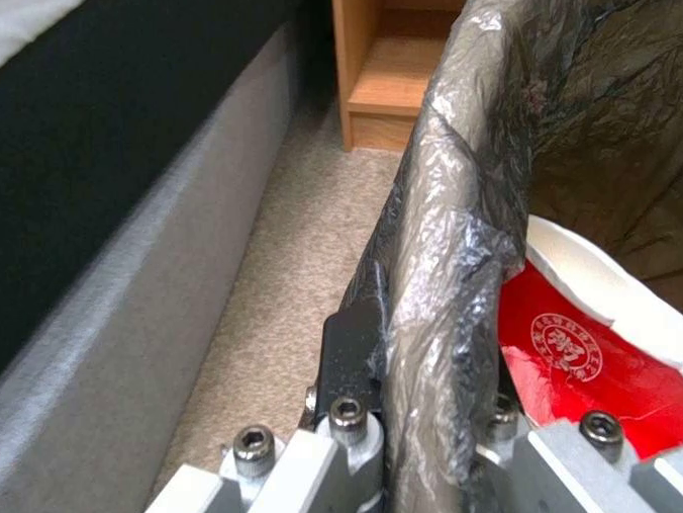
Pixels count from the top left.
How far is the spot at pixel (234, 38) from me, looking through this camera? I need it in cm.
About 56.1 cm.
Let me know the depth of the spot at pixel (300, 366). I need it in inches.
22.1 in or so.
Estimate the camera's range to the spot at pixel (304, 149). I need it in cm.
80.4 cm or so.
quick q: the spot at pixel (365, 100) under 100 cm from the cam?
yes
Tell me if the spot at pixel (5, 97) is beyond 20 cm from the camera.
yes
